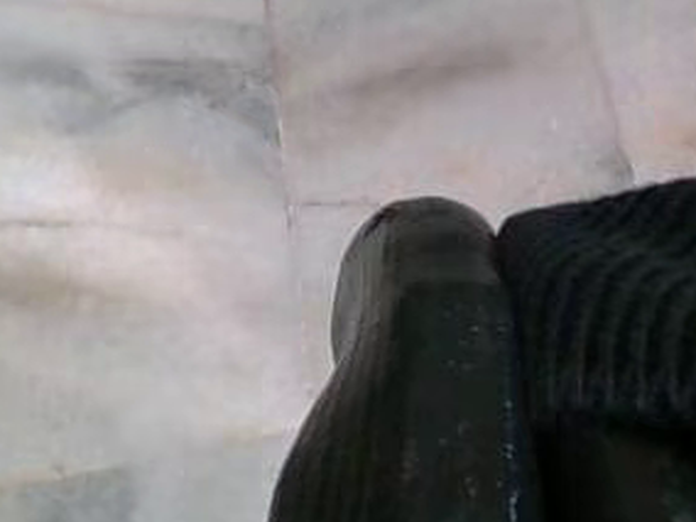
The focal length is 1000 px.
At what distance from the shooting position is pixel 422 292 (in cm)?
6.7

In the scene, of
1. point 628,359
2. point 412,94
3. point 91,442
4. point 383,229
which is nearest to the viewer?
point 628,359

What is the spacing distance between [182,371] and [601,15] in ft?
1.740

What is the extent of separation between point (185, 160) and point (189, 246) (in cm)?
7.6

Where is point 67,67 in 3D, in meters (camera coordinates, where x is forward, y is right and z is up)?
(0.836, -0.232, 0.162)

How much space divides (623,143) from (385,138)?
0.224 metres

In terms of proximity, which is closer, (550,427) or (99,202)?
(550,427)

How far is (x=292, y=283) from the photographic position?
2.587 feet

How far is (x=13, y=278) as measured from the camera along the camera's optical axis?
757 mm

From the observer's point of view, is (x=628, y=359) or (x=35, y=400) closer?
(x=628, y=359)

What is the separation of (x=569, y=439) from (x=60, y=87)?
82.0 centimetres

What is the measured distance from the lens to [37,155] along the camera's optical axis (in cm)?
80.0

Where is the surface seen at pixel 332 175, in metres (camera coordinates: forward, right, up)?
(0.832, -0.012, 0.072)

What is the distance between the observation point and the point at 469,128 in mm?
871

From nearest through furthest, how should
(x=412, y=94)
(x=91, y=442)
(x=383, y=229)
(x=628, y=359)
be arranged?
1. (x=628, y=359)
2. (x=383, y=229)
3. (x=91, y=442)
4. (x=412, y=94)

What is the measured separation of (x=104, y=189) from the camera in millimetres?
797

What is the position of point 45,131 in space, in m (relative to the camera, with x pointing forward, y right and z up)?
(0.809, -0.241, 0.105)

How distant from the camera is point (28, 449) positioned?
712mm

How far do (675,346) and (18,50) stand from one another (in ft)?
2.785

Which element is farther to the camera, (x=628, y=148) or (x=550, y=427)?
(x=628, y=148)

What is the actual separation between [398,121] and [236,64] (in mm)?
149

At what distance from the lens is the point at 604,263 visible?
6.7 cm

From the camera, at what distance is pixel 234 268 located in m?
0.787
